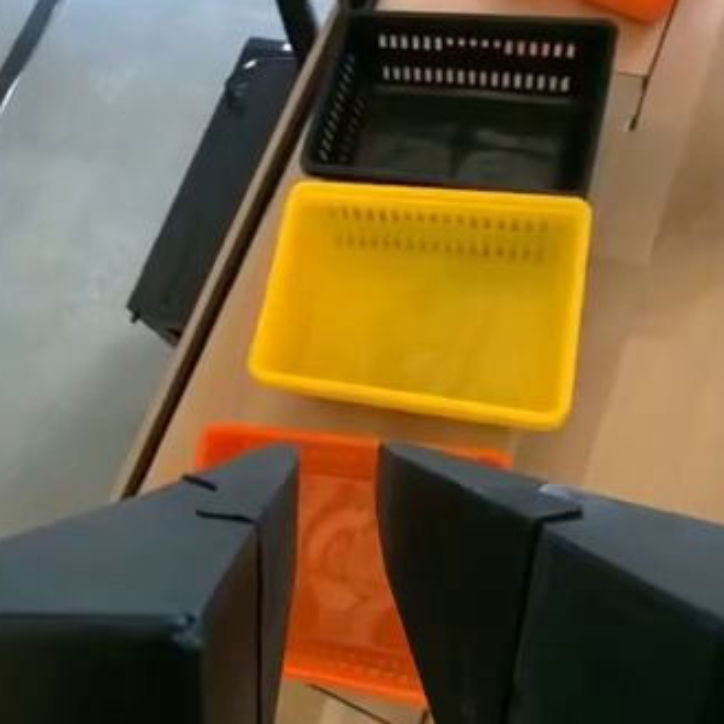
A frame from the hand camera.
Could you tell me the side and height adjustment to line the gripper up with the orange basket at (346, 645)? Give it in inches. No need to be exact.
Right: 1 in, then down: 8 in
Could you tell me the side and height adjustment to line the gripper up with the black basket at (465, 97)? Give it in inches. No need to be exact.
Right: 5 in, then up: 2 in
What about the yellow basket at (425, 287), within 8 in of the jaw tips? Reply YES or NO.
NO
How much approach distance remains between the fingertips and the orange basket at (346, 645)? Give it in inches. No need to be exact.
~8 in
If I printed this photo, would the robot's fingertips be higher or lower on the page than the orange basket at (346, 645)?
Higher
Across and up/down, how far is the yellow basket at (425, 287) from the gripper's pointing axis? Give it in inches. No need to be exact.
Right: 3 in, then down: 2 in
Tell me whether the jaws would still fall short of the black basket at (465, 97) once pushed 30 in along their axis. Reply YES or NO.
NO
